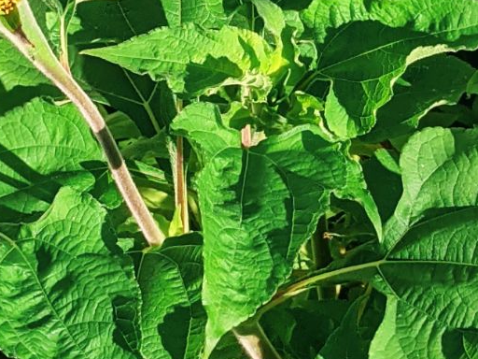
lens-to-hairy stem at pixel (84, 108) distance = 54.1 centimetres
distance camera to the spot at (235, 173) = 53.6 centimetres
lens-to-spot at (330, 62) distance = 56.6 centimetres
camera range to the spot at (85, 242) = 54.8 centimetres
